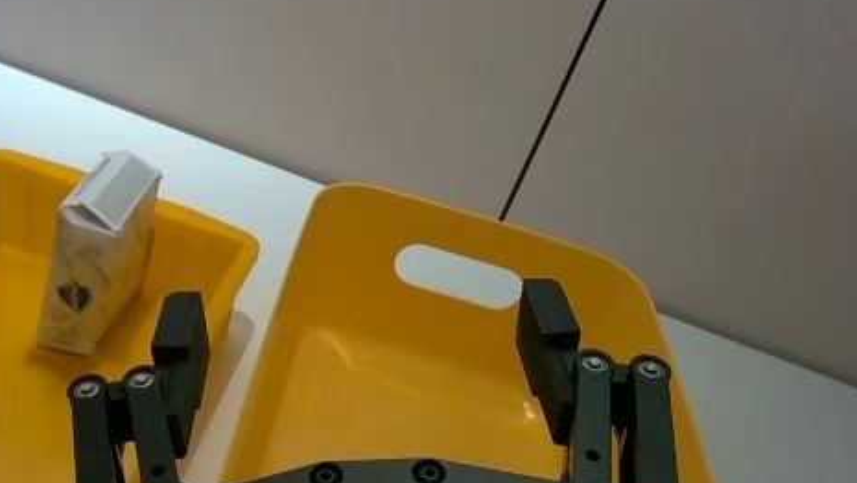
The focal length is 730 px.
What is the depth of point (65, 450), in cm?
37.1
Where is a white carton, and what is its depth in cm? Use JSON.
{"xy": [104, 218], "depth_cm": 36.2}
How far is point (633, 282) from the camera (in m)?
0.423
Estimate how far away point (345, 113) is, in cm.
61.2
